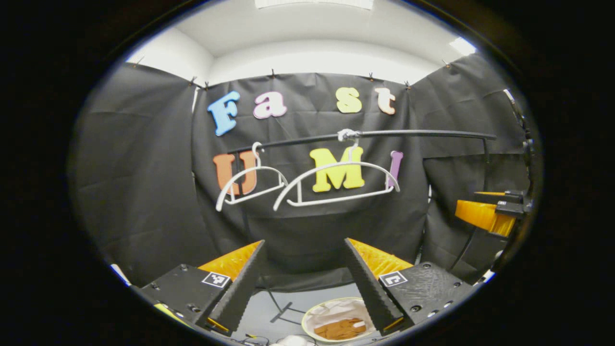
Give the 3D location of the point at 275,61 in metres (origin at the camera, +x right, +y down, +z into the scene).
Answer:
(-0.272, -1.105, 0.940)

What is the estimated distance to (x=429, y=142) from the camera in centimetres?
84.0

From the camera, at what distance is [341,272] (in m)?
0.978

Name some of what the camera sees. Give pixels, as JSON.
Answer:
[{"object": "white hamper", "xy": [312, 317]}]

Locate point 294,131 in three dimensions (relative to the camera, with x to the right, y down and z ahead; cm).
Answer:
(-8.3, -31.5, 92.9)

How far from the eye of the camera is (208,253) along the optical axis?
2.503 ft

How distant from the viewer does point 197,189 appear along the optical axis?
2.706 ft

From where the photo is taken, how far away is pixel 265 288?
35.81 inches

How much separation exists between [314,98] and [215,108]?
0.702 meters

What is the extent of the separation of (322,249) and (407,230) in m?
0.646

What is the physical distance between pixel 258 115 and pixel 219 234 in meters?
0.943

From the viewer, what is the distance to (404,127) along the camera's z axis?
91.2 cm

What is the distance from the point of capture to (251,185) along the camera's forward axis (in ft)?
2.896

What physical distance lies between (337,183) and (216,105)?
103.1cm

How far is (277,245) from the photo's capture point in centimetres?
87.0
